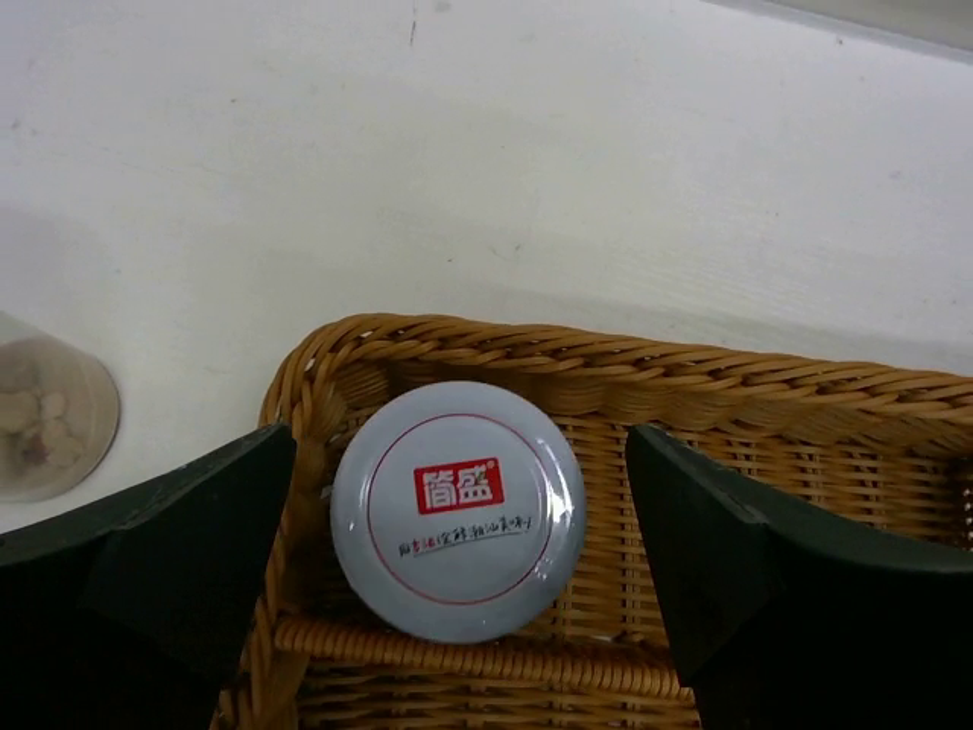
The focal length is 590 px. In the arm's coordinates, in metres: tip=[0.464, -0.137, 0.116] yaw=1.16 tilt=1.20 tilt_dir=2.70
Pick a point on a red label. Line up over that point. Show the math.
Red label: pixel (464, 485)
Where the gripper would land: (456, 439)
Offset right in the picture ≈ 0.002 m
Offset up in the picture ≈ -0.011 m
Picture right, in the arm's axes = (cos(yaw), sin(yaw)) = (cos(1.16), sin(1.16)) = (0.399, 0.917)
Picture up, in the arm's axes = (-sin(yaw), cos(yaw)) = (-0.917, 0.399)
Move = offset right × picture right + offset up × picture up = 0.002 × (0.399, 0.917) + (-0.011) × (-0.917, 0.399) = (0.011, -0.003) m
New position = tip + move = (0.464, -0.137) + (0.011, -0.003) = (0.475, -0.140) m
Length of the move = √(0.011² + (-0.003)²) = 0.011 m
Lined up before the move (within 0.02 m)? 0.011 < 0.02, so yes
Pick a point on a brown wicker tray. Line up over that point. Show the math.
Brown wicker tray: pixel (867, 440)
Where the gripper would land: (456, 439)
Offset right in the picture ≈ 0.167 m
Offset up in the picture ≈ 0.016 m
Picture right, in the arm's axes = (cos(yaw), sin(yaw)) = (cos(1.16), sin(1.16)) = (0.399, 0.917)
Picture up, in the arm's axes = (-sin(yaw), cos(yaw)) = (-0.917, 0.399)
Move = offset right × picture right + offset up × picture up = 0.167 × (0.399, 0.917) + 0.016 × (-0.917, 0.399) = (0.052, 0.160) m
New position = tip + move = (0.464, -0.137) + (0.052, 0.160) = (0.516, 0.023) m
Length of the move = √(0.052² + 0.160²) = 0.168 m
Lined up before the move (within 0.02 m)? 0.168 ≥ 0.02, so no
